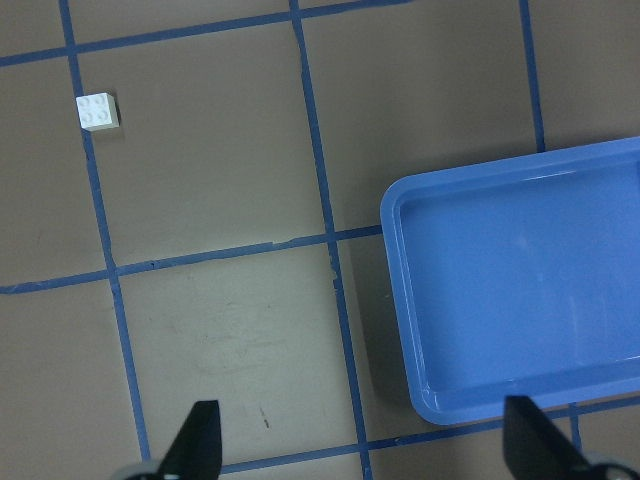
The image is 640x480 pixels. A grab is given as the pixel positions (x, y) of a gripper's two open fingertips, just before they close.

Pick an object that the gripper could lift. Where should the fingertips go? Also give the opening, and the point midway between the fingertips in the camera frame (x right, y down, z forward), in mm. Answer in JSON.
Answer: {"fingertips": [[76, 118], [127, 109]], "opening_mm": 55, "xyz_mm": [-234, -135, 490]}

